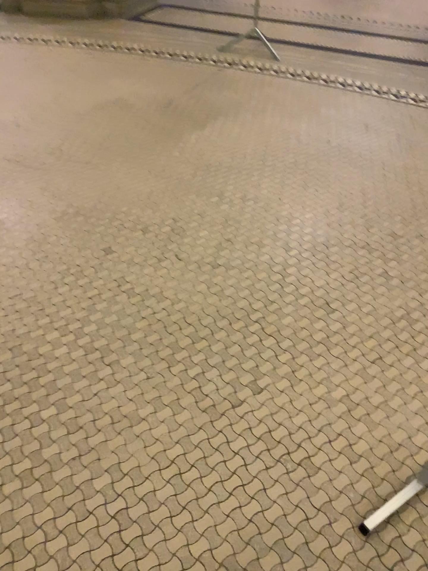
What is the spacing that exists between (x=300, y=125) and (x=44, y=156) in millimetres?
1504

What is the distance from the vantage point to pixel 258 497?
1216 millimetres

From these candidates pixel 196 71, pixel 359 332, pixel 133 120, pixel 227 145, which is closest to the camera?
pixel 359 332

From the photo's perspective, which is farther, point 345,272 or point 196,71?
point 196,71

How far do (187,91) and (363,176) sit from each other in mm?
1470

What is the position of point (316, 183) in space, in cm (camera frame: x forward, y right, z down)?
(238, 52, -49)

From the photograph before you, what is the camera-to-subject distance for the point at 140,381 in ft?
4.85

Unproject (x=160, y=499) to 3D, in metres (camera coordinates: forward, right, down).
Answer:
(1.21, -0.13, 0.56)

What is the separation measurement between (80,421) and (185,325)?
0.48 metres

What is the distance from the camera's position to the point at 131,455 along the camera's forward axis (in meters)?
1.29

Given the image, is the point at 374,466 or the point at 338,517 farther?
the point at 374,466

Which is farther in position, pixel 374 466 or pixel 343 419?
pixel 343 419

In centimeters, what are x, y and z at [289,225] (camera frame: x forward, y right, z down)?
(211, 34, -24)

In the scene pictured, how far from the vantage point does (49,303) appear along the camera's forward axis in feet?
5.65

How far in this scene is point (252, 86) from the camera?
3334mm

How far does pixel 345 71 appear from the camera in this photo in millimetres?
3578

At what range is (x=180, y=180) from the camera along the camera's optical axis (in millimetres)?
2365

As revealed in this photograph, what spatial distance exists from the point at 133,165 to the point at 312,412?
5.33 feet

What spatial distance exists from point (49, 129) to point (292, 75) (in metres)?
1.83

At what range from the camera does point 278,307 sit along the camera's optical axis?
172cm

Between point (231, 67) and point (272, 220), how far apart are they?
6.67ft

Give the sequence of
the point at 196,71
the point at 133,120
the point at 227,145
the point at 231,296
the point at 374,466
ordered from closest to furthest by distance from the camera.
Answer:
the point at 374,466 < the point at 231,296 < the point at 227,145 < the point at 133,120 < the point at 196,71

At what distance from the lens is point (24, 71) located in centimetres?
347
